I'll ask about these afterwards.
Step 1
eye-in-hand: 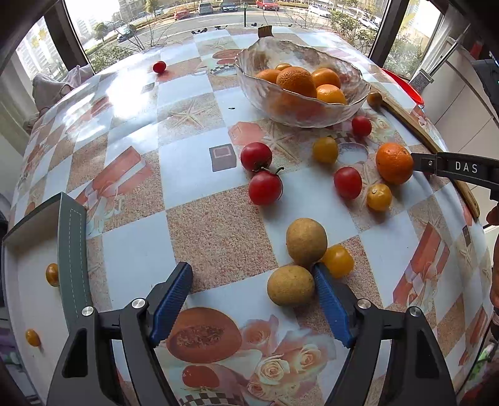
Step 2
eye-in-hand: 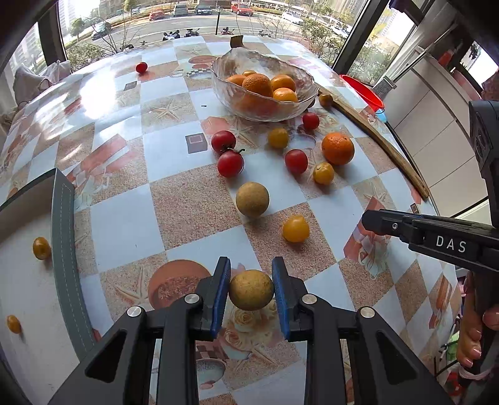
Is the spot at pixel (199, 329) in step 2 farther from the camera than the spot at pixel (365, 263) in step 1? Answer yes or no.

no

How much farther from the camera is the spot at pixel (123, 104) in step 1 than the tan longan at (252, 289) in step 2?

3 inches

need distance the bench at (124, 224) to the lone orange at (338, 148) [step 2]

9 inches

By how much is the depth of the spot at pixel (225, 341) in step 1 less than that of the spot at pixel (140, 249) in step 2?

1 inch

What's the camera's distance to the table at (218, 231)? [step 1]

5 inches

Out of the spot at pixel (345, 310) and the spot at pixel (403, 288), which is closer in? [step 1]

the spot at pixel (345, 310)

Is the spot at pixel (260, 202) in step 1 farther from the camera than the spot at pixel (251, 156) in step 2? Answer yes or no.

no

